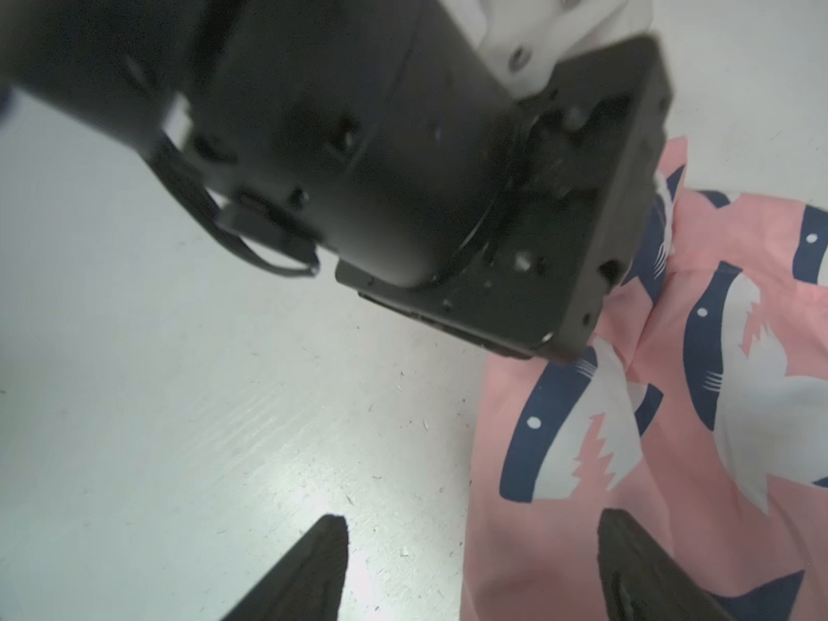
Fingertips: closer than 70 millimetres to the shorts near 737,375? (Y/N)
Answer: N
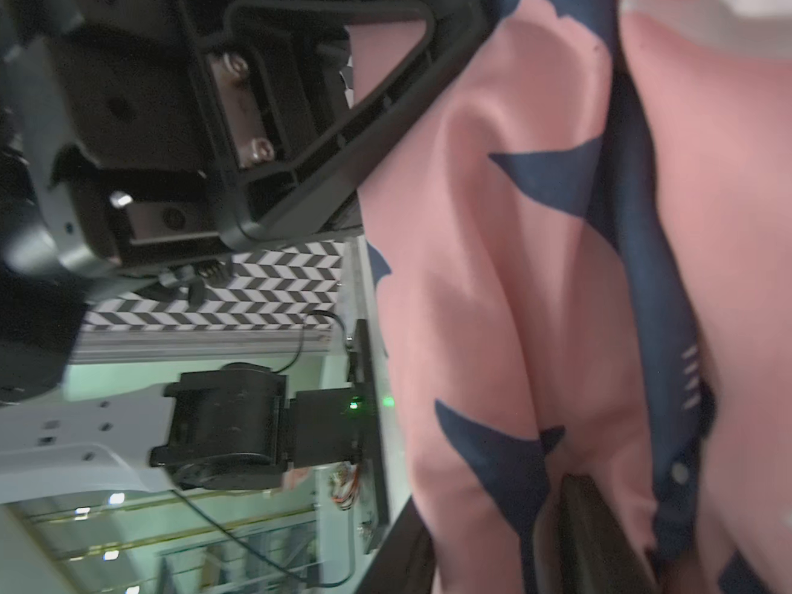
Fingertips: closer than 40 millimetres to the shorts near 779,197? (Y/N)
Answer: N
